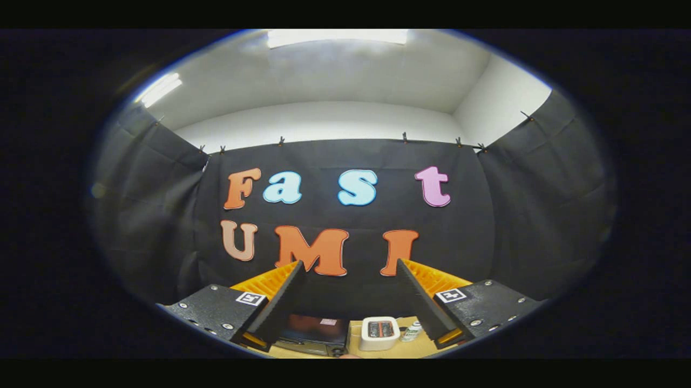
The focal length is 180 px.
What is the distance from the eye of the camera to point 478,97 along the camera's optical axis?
1.295 metres

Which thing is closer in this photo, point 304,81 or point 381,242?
point 381,242

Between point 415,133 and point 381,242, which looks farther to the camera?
point 415,133

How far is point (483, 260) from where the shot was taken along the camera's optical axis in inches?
28.84

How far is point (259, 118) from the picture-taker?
1.808m

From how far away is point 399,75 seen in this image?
1.443 metres

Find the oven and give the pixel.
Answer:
(313,334)

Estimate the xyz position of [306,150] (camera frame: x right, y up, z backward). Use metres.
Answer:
(-0.257, 0.344, -0.986)

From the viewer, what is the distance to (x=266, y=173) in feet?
3.158

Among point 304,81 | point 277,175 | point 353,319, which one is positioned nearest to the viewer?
point 353,319

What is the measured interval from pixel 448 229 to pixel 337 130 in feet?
5.068

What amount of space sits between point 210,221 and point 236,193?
1.034ft

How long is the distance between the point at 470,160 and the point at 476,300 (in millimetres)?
1197

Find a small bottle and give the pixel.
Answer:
[412, 330]

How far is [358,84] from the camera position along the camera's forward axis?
1639 mm

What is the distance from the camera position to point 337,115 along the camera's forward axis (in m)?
1.820

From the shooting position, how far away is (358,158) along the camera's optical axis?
0.953 metres

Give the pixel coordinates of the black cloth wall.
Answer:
(540, 215)

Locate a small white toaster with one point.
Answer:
[380, 333]

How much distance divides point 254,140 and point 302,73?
3.456 feet

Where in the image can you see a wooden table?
(402, 351)

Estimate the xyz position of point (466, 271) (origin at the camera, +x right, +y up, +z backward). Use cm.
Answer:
(62.8, -43.7, -72.3)
